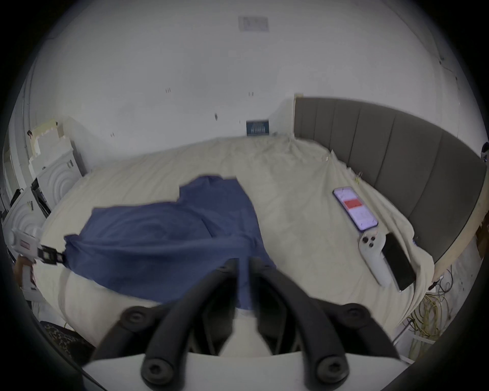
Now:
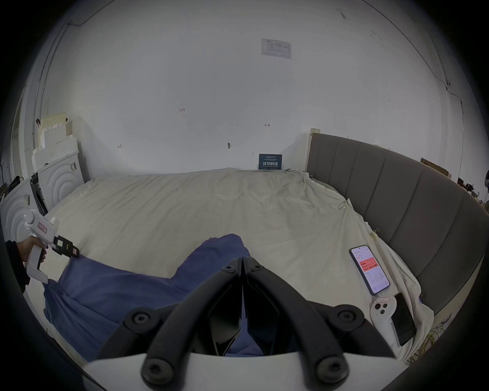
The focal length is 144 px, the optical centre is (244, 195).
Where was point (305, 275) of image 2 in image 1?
[286, 210]
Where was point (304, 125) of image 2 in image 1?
[288, 90]
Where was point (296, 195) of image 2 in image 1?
[281, 151]
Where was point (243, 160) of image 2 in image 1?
[230, 128]
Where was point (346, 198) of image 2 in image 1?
[330, 151]
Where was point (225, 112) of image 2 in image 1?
[208, 87]
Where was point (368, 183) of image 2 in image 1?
[347, 132]
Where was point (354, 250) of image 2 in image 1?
[337, 190]
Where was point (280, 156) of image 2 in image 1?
[266, 122]
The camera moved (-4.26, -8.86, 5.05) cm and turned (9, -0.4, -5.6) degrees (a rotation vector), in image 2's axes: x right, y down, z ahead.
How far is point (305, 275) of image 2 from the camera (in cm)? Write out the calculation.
Match in image 1: (286, 210)
Lens distortion: too large to triangulate
Depth by eye ≈ 29.3 cm
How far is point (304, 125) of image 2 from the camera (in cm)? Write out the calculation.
Match in image 1: (288, 90)
Lens distortion: too large to triangulate
Depth by eye ≈ 94.1 cm
